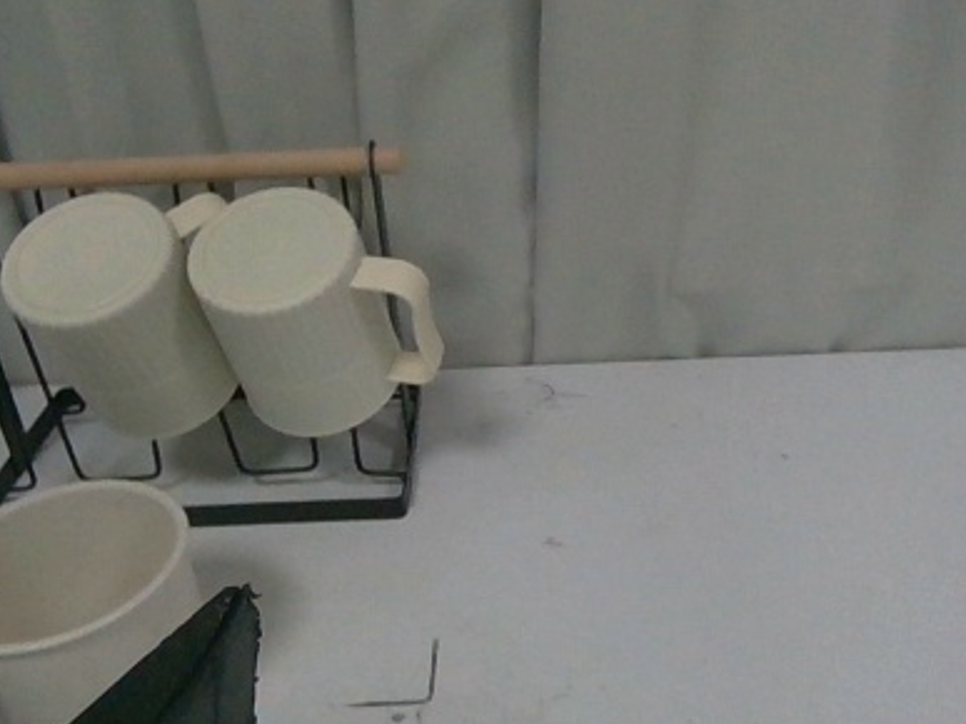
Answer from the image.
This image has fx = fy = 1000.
Query: Can you confirm the cup located at (96, 270) lies to the right of the end effector? Write 1 for yes and 0 for no.
Result: 0
Query: Does the TCP fall short of the cup located at (96, 270) after 10 cm along its heading? Write 1 for yes and 0 for no.
Result: 1
